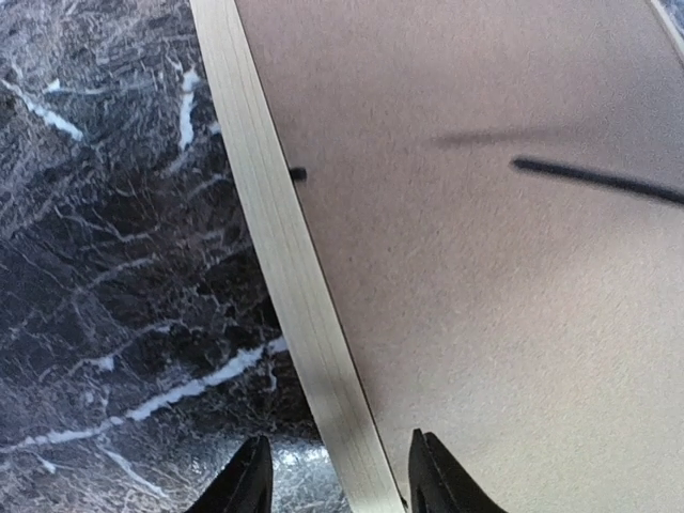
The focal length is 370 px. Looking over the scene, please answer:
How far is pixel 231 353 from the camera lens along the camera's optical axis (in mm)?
135

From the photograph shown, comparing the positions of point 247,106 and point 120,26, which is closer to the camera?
point 247,106

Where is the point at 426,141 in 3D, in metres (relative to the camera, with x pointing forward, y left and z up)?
(0.129, -0.035, 0.043)

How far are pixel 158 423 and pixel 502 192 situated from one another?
0.548 feet

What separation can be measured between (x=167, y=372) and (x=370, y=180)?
10.8 cm

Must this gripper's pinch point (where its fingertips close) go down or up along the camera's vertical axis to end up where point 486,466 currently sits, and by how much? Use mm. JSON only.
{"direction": "down", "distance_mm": 29}

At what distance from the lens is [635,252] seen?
0.138 metres

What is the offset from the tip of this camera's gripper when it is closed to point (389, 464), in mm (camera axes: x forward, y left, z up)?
(24, -18, -20)

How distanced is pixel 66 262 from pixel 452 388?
0.165 meters

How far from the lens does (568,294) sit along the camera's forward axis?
0.131 meters

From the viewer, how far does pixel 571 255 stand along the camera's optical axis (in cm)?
13.3

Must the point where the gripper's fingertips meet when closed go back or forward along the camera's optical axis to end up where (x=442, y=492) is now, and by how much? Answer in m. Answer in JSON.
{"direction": "back", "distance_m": 0.029}

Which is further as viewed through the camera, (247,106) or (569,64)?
(569,64)

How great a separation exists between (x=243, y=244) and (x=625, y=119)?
8.12 inches

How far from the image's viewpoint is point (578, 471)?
0.414ft

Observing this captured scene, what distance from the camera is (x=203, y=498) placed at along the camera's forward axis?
0.197 feet

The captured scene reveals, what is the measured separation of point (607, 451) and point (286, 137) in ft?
0.677

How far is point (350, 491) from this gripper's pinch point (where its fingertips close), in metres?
0.033

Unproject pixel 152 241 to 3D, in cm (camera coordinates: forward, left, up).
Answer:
(13.5, 7.2, 0.7)

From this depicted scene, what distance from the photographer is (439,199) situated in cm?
12.8

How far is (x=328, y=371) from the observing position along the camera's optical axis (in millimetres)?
114

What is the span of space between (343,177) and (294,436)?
101 millimetres

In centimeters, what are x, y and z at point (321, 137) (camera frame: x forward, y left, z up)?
(12.5, 0.4, 4.3)

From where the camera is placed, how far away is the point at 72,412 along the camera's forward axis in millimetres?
125
